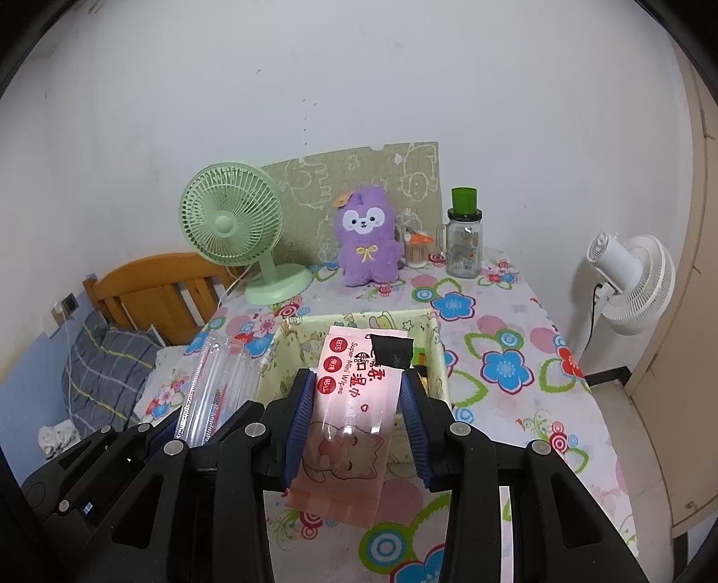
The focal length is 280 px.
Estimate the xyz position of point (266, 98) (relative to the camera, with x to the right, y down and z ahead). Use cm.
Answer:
(-21.4, -49.4, 49.0)

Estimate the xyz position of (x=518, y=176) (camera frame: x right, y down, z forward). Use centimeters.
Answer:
(39.8, -32.0, 53.7)

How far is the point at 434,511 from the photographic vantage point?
21.1 cm

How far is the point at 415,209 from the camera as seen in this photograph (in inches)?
24.69

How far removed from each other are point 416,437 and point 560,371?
36.0cm

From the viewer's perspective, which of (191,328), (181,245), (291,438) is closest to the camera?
(291,438)

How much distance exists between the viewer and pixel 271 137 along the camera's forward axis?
0.551 meters

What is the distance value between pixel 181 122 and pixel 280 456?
2.750ft

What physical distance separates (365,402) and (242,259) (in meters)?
0.488

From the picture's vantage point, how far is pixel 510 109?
446mm

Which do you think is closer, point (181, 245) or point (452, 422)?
point (452, 422)

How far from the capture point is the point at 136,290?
0.816 m

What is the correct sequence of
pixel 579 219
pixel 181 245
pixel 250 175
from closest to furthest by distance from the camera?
pixel 250 175, pixel 579 219, pixel 181 245

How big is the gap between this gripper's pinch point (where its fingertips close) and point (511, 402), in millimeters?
272

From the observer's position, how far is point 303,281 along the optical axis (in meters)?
0.632

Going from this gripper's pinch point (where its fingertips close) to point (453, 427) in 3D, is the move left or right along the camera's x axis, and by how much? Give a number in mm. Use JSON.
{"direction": "right", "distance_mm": 29}

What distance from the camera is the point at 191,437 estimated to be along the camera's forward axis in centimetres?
9.6

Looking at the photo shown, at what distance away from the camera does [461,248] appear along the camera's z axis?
1.712 feet

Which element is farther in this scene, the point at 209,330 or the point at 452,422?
the point at 209,330

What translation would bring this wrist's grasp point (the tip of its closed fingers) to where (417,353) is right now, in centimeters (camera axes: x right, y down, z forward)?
(7.3, 1.9, 19.7)

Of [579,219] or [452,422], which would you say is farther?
[579,219]

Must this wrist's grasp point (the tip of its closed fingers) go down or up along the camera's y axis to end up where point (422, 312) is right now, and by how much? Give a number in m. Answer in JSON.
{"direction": "up", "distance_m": 0.030}

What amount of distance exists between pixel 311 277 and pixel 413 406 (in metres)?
0.582

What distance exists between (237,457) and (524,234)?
768 mm

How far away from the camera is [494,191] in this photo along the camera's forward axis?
0.571 metres

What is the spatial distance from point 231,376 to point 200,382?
15 mm

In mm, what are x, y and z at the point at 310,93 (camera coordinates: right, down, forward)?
(-104, -487, 483)
